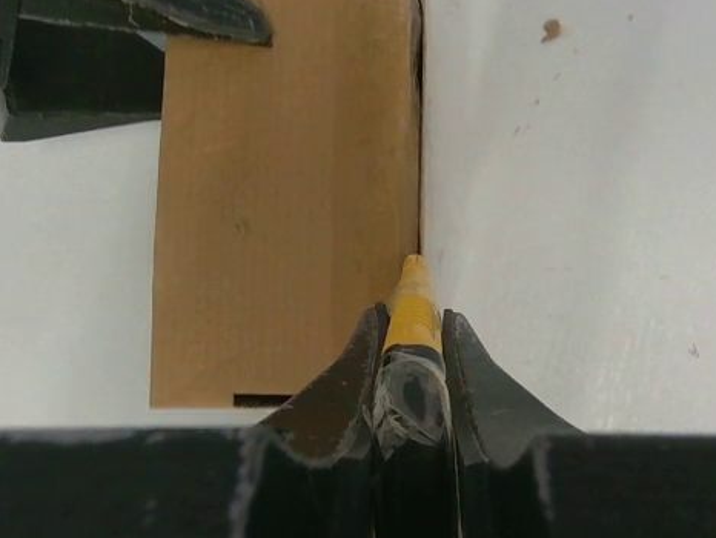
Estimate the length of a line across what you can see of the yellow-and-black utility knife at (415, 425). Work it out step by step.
Actual span ~ 1.1 cm
Opposite edges: (374, 427), (451, 425)
Apparent span = sqrt((451 - 374)**2 + (427 - 425)**2) = 77 px
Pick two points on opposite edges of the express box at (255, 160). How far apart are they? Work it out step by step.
Actual span ~ 9.3 cm
Opposite edges: (159, 158), (420, 165)
Apparent span = sqrt((420 - 159)**2 + (165 - 158)**2) = 261 px
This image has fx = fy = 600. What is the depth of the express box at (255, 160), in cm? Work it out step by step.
Depth = focal length * actual span / apparent span = 600 * 9.3 / 261 = 21.4 cm
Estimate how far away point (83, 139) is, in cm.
27.1
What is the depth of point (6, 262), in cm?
26.6
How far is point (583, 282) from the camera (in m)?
0.256
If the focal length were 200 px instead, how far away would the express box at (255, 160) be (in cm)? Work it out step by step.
Depth = focal length * actual span / apparent span = 200 * 9.3 / 261 = 7.1 cm
